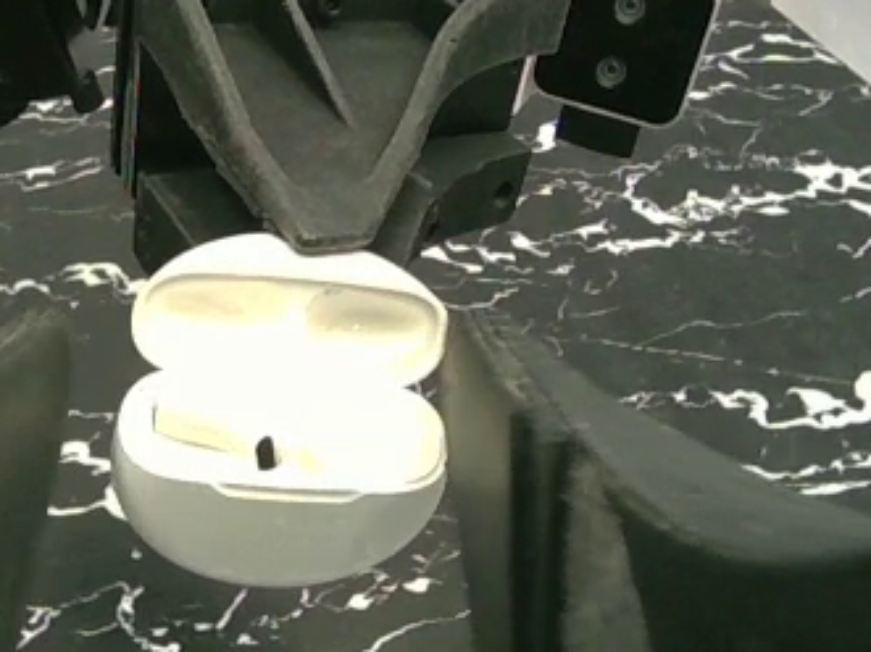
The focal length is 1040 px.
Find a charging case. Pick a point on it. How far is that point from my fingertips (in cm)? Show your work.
Where the fingertips would meet: pixel (256, 326), depth ≈ 14.9 cm
Charging case: pixel (277, 450), depth ≈ 14.8 cm
Ahead = object depth − fingertip depth = 14.8 − 14.9 = -0.1 cm
Right of the fingertips ≈ 0.3 cm
Down from the fingertips ≈ 1.8 cm
Distance = √(ahead² + right² + down²) = √((-0.1)² + 0.3² + 1.8²) = 1.8 cm
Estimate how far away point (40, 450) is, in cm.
12.8
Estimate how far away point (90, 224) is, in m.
0.52
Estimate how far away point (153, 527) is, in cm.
14.8
